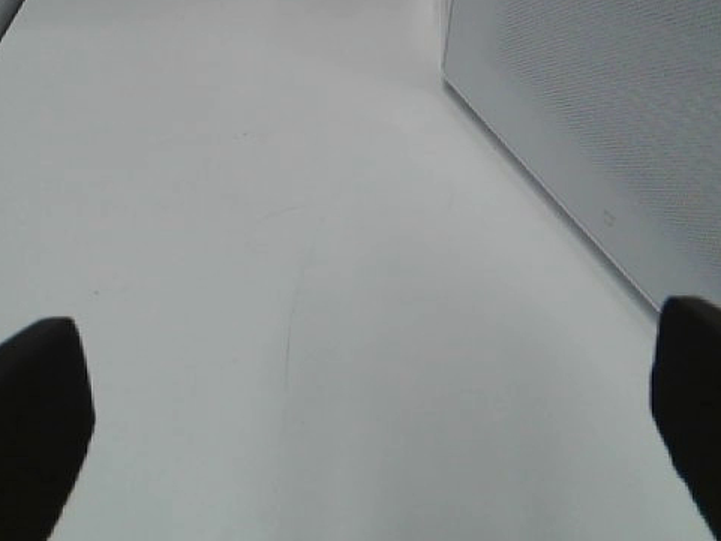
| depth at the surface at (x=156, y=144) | 502 millimetres |
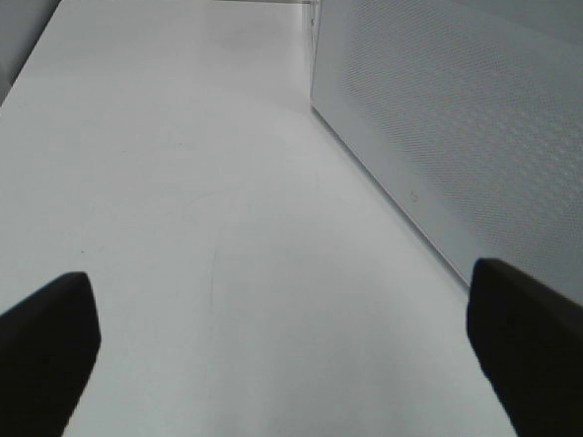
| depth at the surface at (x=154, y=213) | 450 millimetres |
